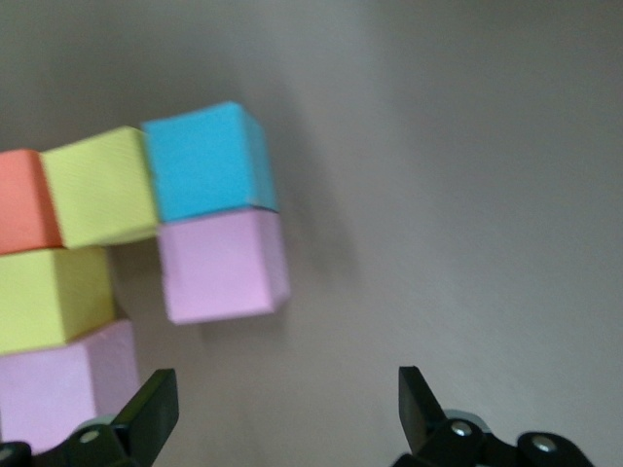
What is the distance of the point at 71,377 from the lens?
0.753 feet

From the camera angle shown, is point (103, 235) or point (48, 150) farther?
point (48, 150)

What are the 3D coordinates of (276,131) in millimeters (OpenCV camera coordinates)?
(-27, -75, 273)

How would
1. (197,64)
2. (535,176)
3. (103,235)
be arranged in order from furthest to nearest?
(197,64), (535,176), (103,235)

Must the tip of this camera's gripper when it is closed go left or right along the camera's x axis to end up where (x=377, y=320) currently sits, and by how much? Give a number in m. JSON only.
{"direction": "right", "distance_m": 0.056}

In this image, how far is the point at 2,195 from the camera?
0.232 m

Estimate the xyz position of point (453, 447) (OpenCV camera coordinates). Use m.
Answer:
(0.036, 0.055, 0.096)

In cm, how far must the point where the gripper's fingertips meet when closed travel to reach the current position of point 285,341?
11.6

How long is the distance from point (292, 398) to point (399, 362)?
0.083 metres

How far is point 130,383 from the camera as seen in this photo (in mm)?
281

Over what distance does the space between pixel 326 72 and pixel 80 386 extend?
0.863ft

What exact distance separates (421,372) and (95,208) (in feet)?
0.788

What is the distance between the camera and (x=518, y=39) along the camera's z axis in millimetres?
255

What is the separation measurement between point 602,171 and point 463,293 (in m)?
0.123

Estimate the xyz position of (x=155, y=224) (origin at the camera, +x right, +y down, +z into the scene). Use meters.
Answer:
(-0.094, -0.006, 0.222)

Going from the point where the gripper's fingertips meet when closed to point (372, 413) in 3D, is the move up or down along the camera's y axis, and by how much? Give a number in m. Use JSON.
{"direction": "down", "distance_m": 0.070}

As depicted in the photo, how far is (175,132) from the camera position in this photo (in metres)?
0.221

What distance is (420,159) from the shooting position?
0.264 metres

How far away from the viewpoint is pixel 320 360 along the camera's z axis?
27.6 cm

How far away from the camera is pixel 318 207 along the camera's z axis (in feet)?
0.893

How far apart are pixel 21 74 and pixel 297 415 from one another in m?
0.339

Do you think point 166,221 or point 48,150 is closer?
point 166,221

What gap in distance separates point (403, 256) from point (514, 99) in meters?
0.132

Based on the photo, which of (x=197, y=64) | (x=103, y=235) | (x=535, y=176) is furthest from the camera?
(x=197, y=64)

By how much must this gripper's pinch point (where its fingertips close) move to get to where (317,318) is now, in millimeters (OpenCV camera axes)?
(14, 1, 111)

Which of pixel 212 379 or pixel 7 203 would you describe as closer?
pixel 7 203

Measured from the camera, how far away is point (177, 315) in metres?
0.220
